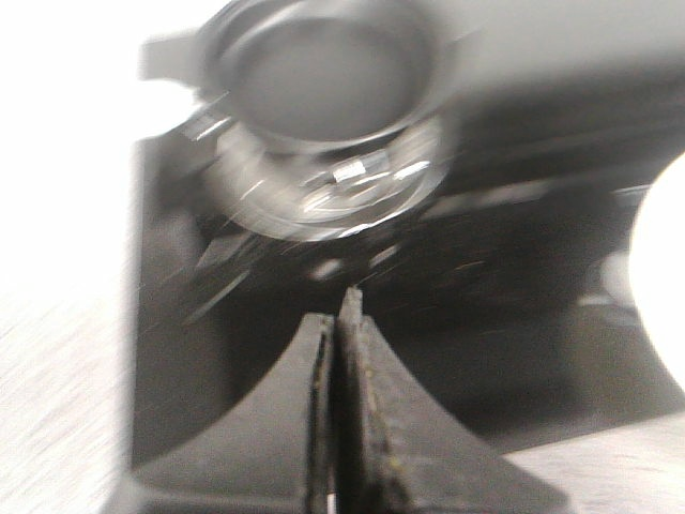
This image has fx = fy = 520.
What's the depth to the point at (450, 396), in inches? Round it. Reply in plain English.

The point at (450, 396) lies at roughly 12 inches from the camera.

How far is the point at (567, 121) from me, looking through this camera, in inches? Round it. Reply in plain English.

The point at (567, 121) has a depth from the camera of 16 inches.

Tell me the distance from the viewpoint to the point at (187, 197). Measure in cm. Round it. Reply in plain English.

The point at (187, 197) is at a depth of 39 centimeters.

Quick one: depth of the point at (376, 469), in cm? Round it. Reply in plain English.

The depth of the point at (376, 469) is 6 centimeters.

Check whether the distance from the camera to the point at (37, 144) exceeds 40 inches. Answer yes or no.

no

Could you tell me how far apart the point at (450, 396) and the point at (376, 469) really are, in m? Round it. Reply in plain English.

Measured in 3D, the distance from the point at (450, 396) to the point at (376, 469) is 0.25 meters.

